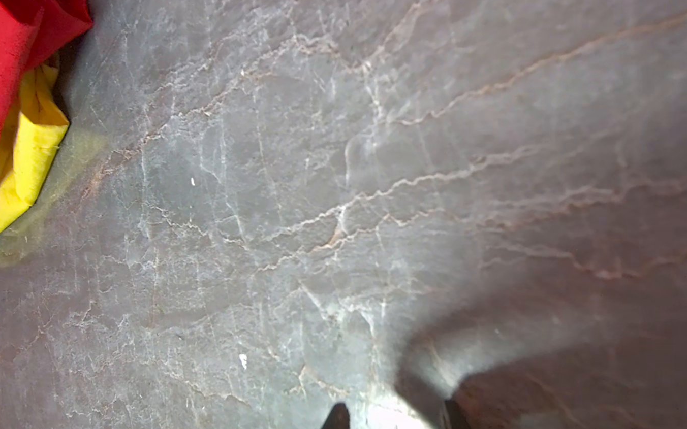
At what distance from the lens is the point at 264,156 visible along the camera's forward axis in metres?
0.14

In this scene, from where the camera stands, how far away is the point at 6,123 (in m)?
0.26

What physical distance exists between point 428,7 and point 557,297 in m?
0.08

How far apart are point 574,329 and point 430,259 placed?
0.04m

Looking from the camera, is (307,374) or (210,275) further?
(210,275)

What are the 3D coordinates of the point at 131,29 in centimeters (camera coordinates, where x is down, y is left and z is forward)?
(-9.5, 11.5, 21.1)

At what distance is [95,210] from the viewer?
24.1 cm

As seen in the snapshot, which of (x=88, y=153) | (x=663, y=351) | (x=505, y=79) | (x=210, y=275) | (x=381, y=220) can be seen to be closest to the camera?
(x=663, y=351)

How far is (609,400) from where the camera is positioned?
0.226ft

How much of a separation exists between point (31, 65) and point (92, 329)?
15.3cm

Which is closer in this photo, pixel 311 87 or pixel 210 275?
pixel 311 87

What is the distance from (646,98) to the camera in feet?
0.22

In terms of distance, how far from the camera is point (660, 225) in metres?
0.06

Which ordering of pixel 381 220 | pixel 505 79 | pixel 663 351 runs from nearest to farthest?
pixel 663 351, pixel 505 79, pixel 381 220

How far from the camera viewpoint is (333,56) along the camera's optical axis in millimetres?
121

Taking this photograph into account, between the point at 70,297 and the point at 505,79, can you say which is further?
the point at 70,297

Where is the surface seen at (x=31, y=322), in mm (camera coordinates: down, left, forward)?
(86, 256, 320)

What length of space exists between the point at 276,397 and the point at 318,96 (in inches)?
4.26

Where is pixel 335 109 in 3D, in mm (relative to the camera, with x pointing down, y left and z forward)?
(-33, 2, 120)

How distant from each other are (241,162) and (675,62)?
0.14 meters

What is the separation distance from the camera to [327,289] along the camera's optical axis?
12.1cm

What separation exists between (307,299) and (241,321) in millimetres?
40

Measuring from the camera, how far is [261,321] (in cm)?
14.2
